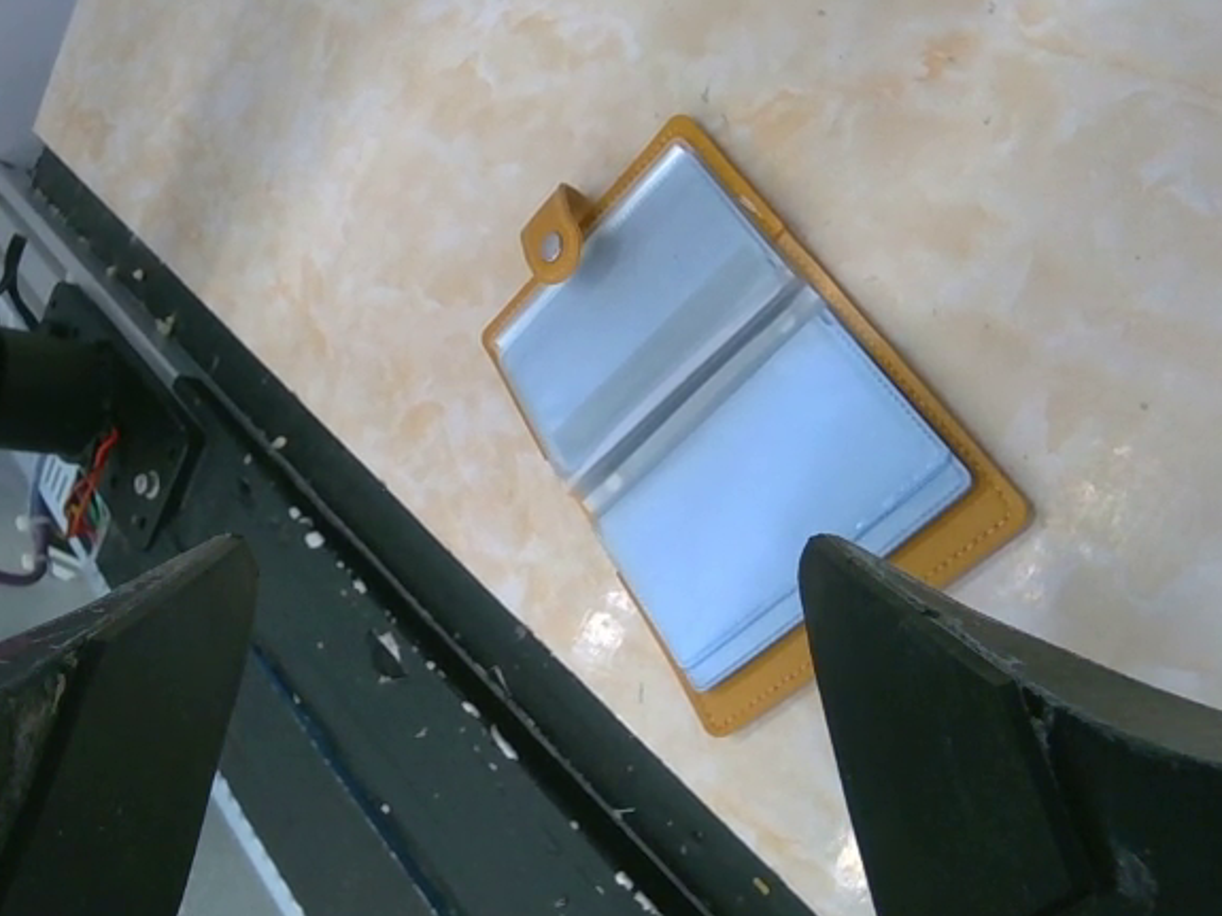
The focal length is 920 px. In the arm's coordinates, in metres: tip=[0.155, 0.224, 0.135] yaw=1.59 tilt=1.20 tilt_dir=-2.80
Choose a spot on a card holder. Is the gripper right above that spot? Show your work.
Card holder: pixel (691, 355)
Going straight down, the gripper lands at: (824, 582)
Gap right in the image ≈ -0.031 m
Gap up in the image ≈ 0.065 m
Image right, in the arm's axes = (cos(yaw), sin(yaw)) = (cos(1.59), sin(1.59)) = (-0.019, 1.000)
Image up, in the arm's axes = (-sin(yaw), cos(yaw)) = (-1.000, -0.019)
Move = gap right × image right + gap up × image up = -0.031 × (-0.019, 1.000) + 0.065 × (-1.000, -0.019) = (-0.064, -0.032) m
New position = tip + move = (0.155, 0.224) + (-0.064, -0.032) = (0.091, 0.192) m
Distance to move = √((-0.064)² + (-0.032)²) = 0.072 m
Lined up (within 0.02 m)? 0.072 ≥ 0.02, so no
